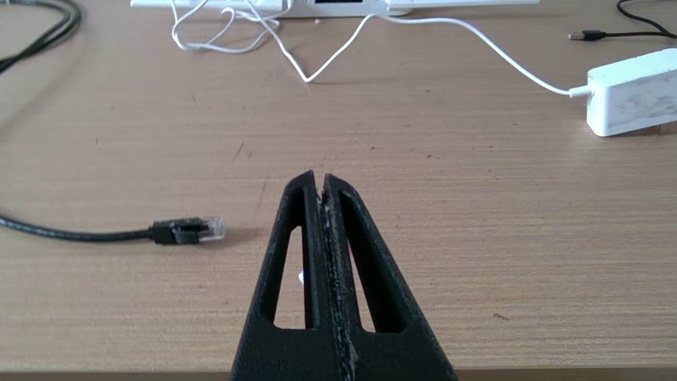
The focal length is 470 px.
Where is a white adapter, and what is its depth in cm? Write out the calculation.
Position in the image: (639, 86)
Endpoints: (632, 58), (649, 126)
Size in pixels = √((649 − 632)² + (126 − 58)²) = 70 px
Actual size ≈ 5.1 cm
Depth = focal length × actual size ÷ size in pixels = 470 × 5.1 ÷ 70 = 34.2 cm
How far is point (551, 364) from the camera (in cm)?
20.5
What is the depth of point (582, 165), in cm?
31.2
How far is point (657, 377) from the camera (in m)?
0.209
